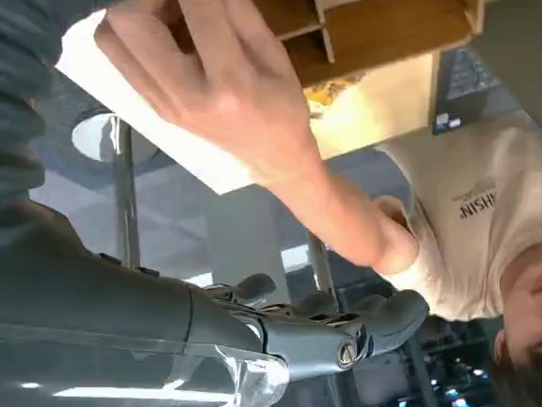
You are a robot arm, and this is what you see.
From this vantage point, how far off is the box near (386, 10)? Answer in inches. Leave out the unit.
11
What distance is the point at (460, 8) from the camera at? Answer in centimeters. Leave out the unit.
26
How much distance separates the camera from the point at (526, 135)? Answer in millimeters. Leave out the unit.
604
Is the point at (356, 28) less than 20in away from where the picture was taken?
yes
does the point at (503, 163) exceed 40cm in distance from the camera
yes
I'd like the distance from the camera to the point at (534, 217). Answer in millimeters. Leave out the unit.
571
